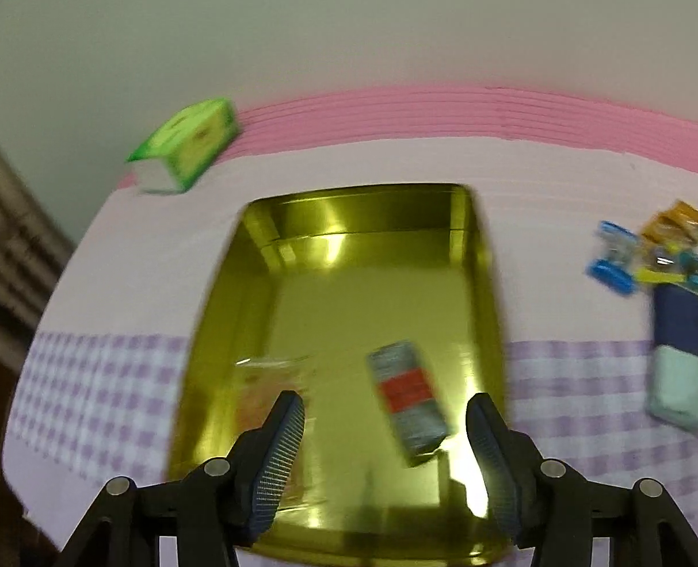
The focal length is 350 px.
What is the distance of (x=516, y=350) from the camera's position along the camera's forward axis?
0.690 feet

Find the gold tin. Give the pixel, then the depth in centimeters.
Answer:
[347,274], 27.2 centimeters

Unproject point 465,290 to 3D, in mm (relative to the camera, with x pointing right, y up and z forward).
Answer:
(83, -4, 244)

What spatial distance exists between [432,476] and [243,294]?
18.4 centimetres

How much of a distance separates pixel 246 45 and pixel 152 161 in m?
0.222

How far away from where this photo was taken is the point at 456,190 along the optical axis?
0.789ft

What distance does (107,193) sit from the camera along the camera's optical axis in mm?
690

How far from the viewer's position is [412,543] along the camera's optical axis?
0.505 feet

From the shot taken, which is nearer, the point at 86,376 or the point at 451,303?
the point at 451,303

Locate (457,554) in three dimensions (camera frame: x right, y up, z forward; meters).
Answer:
(0.056, -0.147, 0.144)

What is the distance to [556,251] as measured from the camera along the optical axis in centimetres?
24.9

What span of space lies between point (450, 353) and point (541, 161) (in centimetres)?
24.4

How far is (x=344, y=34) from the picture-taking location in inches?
15.80

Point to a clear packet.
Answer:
(267,394)

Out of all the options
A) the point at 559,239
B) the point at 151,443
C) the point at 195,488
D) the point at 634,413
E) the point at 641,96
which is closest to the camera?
the point at 195,488

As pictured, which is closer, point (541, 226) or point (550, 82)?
point (541, 226)

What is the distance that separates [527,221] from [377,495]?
24.3 cm

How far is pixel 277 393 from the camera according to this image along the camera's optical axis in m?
0.221

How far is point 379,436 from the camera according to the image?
19.6cm

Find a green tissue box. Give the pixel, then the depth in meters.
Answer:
(186, 144), 0.382 meters
